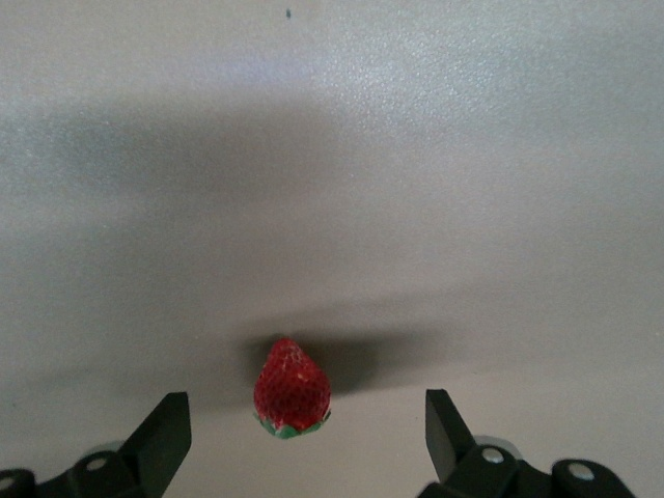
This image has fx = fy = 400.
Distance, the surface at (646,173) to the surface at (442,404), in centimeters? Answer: 12.0 cm
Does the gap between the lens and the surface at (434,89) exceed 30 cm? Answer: no
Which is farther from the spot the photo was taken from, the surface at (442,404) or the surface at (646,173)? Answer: the surface at (646,173)
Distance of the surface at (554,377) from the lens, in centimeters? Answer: 18.5 cm
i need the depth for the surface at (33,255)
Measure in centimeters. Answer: 15.0 cm
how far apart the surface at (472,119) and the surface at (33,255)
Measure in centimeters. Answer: 17.1 cm
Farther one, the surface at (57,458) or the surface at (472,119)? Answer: the surface at (57,458)
